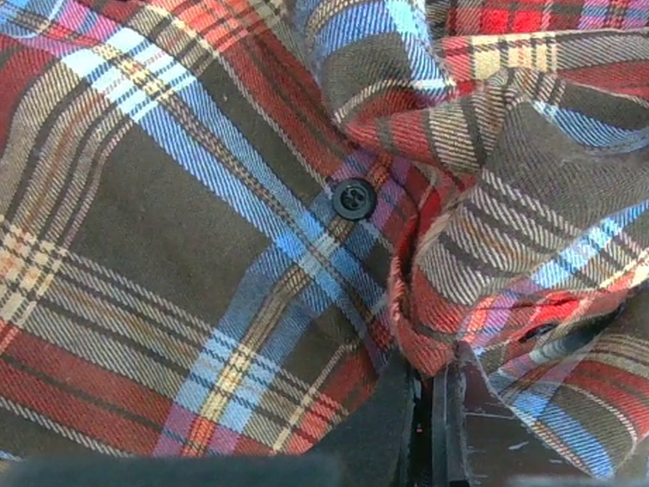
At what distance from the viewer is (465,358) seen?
0.120 metres

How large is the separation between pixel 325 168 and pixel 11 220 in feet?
0.264

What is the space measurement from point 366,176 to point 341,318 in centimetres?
4.2

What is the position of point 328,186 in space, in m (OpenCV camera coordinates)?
(0.002, -0.015, 0.170)

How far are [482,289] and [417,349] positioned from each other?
0.062ft

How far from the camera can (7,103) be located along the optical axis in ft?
0.526

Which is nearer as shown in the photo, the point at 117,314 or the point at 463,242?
the point at 463,242

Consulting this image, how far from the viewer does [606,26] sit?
0.486 feet

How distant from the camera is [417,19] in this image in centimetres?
12.8

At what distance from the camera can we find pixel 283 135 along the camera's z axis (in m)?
0.171

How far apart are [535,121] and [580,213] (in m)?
0.019

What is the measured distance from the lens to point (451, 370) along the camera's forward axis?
0.118 meters

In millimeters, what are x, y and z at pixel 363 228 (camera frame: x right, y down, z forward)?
(11, -4, 168)

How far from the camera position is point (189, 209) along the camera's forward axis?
157 mm

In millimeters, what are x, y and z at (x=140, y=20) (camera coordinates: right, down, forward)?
(-46, -57, 171)

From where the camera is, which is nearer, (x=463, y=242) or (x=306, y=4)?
(x=463, y=242)

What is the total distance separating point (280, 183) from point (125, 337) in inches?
2.28

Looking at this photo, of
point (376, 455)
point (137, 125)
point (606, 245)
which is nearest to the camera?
point (376, 455)

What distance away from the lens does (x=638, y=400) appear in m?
0.185

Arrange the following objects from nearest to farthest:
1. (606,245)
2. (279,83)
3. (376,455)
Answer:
1. (376,455)
2. (606,245)
3. (279,83)

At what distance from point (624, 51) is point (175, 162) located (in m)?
0.108

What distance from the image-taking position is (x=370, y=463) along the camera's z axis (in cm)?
8.0

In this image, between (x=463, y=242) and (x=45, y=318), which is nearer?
(x=463, y=242)
